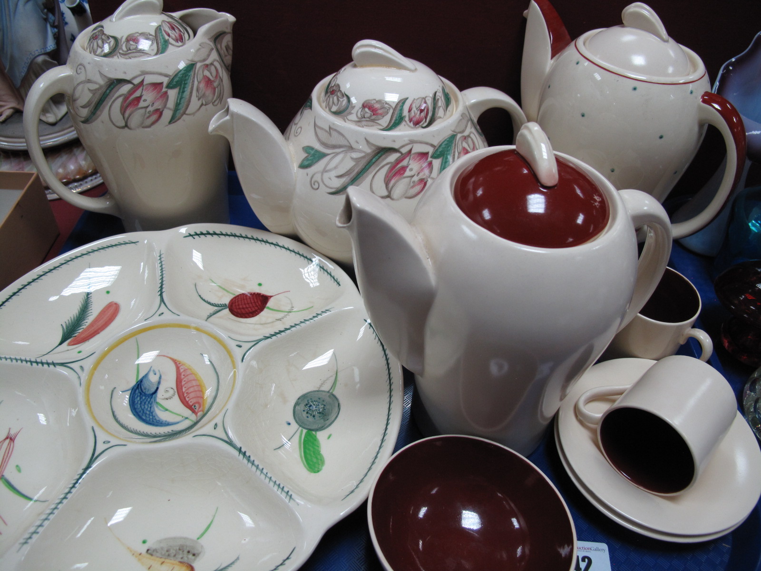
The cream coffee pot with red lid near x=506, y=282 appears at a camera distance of 0.34 meters.
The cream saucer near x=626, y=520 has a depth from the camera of 0.43 meters.
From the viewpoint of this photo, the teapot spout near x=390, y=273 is 0.36 meters away.
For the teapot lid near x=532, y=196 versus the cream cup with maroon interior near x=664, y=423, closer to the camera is the teapot lid.
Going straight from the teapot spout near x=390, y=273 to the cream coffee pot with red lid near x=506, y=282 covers 0.06 meters.
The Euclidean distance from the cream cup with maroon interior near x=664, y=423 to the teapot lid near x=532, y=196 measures 0.21 meters.
